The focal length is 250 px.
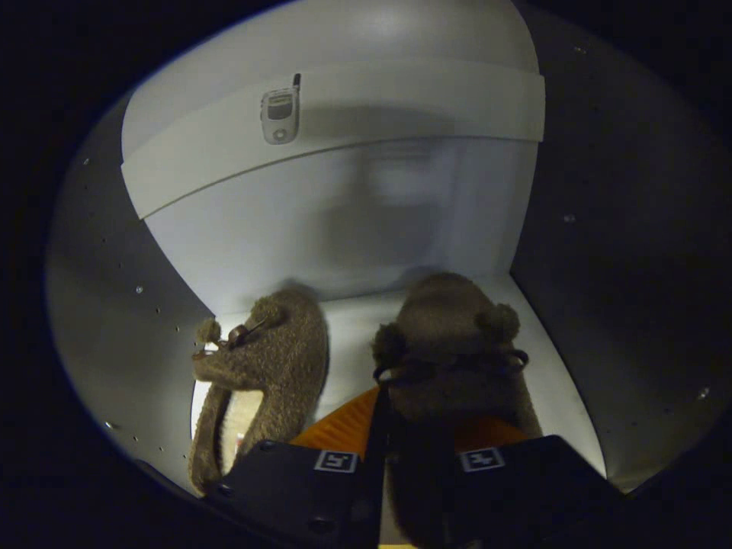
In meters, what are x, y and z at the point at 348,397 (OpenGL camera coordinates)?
(-0.018, -0.107, -0.171)

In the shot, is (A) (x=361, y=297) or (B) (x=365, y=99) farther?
(A) (x=361, y=297)

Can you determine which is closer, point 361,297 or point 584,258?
point 584,258

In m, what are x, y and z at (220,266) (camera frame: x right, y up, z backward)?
(-0.142, 0.010, -0.213)

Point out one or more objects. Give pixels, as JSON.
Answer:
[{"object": "shoe cabinet", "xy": [146, 304]}]

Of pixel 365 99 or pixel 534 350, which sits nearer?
pixel 365 99

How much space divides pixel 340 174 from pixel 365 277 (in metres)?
0.11

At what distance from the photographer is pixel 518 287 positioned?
8.53 inches

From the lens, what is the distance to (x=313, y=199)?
0.17 meters

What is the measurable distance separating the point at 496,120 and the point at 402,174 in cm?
8.3

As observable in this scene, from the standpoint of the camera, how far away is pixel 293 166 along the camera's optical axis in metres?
0.15

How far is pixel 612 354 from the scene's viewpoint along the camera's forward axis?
0.291 ft

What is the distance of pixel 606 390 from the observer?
9.0 cm

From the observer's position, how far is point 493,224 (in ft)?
0.62

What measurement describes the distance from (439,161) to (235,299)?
0.807ft

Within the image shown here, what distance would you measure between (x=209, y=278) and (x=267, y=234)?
96mm

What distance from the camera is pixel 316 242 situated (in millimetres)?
202

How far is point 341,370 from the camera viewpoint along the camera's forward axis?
0.19m
